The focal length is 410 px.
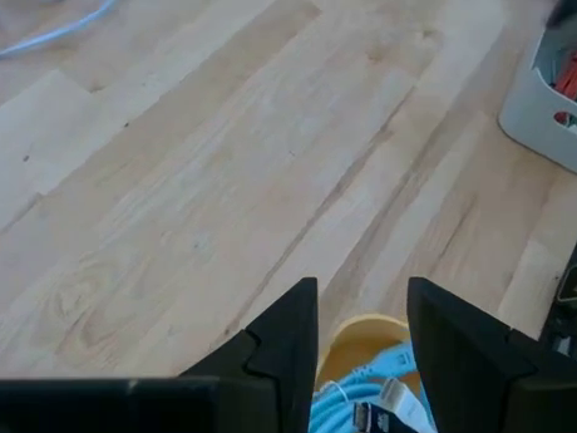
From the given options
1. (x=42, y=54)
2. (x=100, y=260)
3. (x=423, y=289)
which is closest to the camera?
(x=423, y=289)

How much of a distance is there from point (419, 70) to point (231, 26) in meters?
0.22

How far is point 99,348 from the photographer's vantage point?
1.036 feet

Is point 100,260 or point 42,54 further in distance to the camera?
point 42,54

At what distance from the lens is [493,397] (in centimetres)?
6.0

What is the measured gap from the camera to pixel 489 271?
37.0 centimetres

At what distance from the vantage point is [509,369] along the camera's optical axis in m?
0.06

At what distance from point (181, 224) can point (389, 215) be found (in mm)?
190

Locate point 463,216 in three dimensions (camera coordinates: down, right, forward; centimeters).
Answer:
(0.0, 17.4, 39.0)

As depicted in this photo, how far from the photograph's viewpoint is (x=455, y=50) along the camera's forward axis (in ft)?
1.56

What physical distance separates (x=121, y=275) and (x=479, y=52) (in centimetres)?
46.9

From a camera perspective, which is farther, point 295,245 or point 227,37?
point 227,37

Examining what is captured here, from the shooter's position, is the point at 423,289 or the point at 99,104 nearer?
the point at 423,289

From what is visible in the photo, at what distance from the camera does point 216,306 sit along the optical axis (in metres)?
0.34

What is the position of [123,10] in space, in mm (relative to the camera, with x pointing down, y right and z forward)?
(-217, -172, 442)

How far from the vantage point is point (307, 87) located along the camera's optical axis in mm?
430

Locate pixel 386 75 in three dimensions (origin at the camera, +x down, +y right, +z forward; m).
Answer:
(-0.158, 0.111, 0.449)

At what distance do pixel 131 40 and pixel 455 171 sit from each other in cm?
36.0

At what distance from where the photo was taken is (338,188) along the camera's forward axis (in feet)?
1.27

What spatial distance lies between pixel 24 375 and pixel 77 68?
0.28 metres

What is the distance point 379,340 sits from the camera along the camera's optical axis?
283mm

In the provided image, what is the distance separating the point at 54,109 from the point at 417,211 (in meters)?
0.35

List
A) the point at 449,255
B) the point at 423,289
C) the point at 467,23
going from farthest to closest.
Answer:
the point at 467,23
the point at 449,255
the point at 423,289
